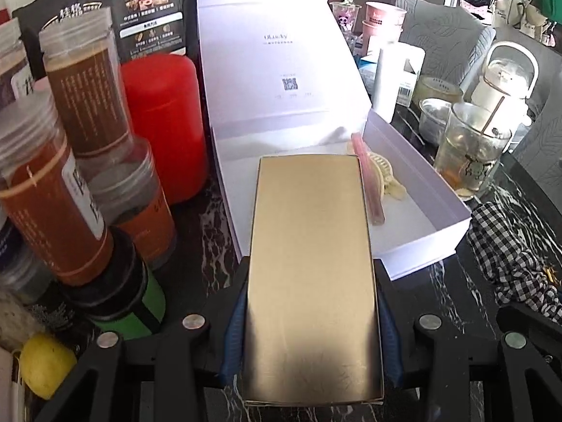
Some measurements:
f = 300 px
The real-world distance between the red canister @ <160, 83> and the white box @ <284, 87> is approximately 7.0 in.
The true width of the long gold rectangular box @ <311, 320> is 1.7 in.
Between the long gold rectangular box @ <311, 320> and the red canister @ <160, 83>, the nearer to the camera turns out to be the long gold rectangular box.
Relative to the camera, the white box @ <284, 87> sits at a depth of 14.8 in.
